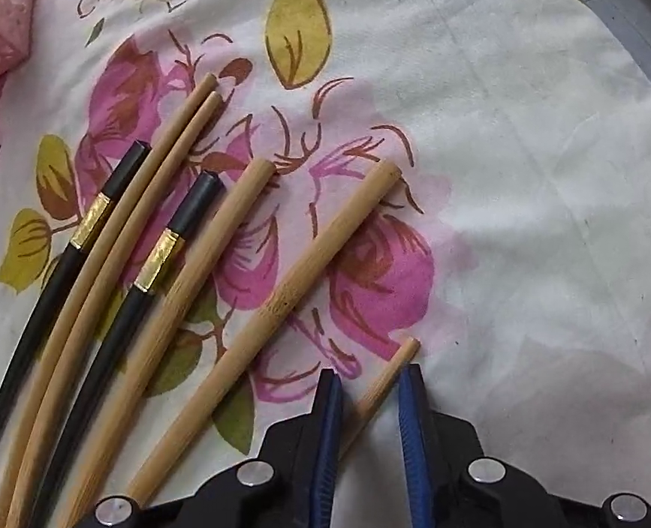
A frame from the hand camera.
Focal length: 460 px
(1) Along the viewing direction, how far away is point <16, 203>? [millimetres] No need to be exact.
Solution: 152 millimetres
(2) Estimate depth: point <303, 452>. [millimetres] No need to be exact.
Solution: 90 millimetres
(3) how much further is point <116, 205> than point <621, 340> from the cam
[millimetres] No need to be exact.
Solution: 28 millimetres
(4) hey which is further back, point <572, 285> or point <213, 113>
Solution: point <213, 113>
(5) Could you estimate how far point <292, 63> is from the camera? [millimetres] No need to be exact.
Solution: 142 millimetres
